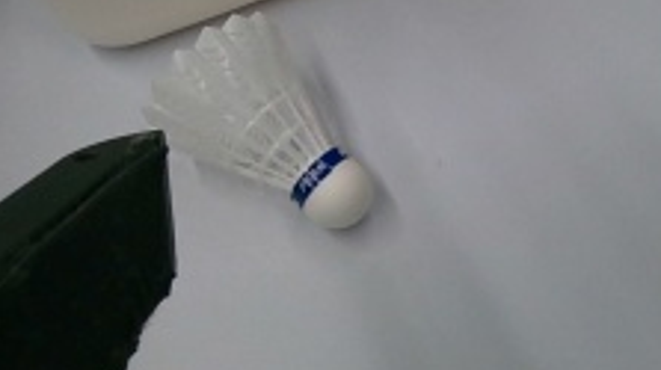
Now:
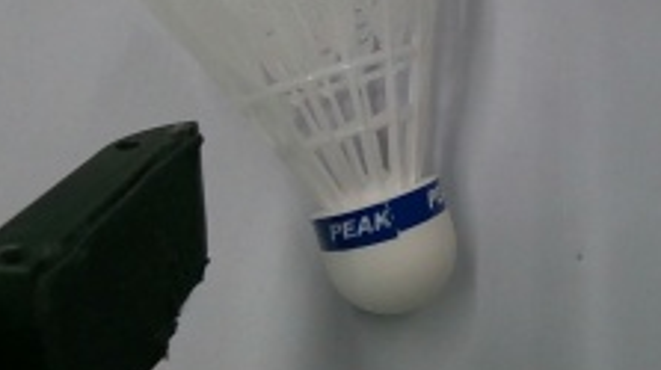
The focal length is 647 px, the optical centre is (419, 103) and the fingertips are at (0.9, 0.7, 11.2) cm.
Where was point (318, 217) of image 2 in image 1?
[291, 189]
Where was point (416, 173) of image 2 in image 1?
[327, 145]
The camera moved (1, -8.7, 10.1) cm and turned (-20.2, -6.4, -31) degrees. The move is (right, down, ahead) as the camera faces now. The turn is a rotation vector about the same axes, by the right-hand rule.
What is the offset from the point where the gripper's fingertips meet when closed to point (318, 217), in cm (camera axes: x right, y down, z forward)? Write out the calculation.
In image 1: (291, 189)
Lens distortion: small
Corrected for the turn = (291, 189) rotated by (20.2, 6.4, 31) degrees = (395, -92)
Shift in y = -92 - 217 = -309 px
Pixels from centre = -92 - 103 = -195 px
Depth = (focal length * move down - pixels from centre * move ahead) / shift = (647 * (-8.7) - (-195) * 10.1) / (-309) = (-5628.9 - (-1969.5)) / (-309) = -3659.4 / (-309) = 11.8 cm
Right of the camera = (x - centre x) * depth / focal length = (318 - 419) * 11.8 / 647 = -1.8 cm
Down from the camera = (y - centre y) * depth / focal length = (217 - 103) * 11.8 / 647 = 2.1 cm
Offset = (right, down, depth) - fingertips = (-1.8, 2.1, 11.8) - (0.9, 0.7, 11.2) = (-2.7, 1.4, 0.6) cm
If I closed now, would that point be between the fingertips? maybe
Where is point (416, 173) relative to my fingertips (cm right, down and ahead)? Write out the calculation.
In image 1: (327, 145)
Lens distortion: small
Corrected for the turn = (327, 145) rotated by (20.2, 6.4, 31) degrees = (448, -114)
Shift in y = -114 - 173 = -287 px
Pixels from centre = -114 - 103 = -217 px
Depth = (focal length * move down - pixels from centre * move ahead) / shift = (647 * (-8.7) - (-217) * 10.1) / (-287) = (-5628.9 - (-2191.7)) / (-287) = -3437.2 / (-287) = 12.0 cm
Right of the camera = (x - centre x) * depth / focal length = (416 - 419) * 12.0 / 647 = -0.1 cm
Down from the camera = (y - centre y) * depth / focal length = (173 - 103) * 12.0 / 647 = 1.3 cm
Offset = (right, down, depth) - fingertips = (-0.1, 1.3, 12.0) - (0.9, 0.7, 11.2) = (-1.0, 0.6, 0.8) cm
If I closed now, would that point be between the fingertips? maybe
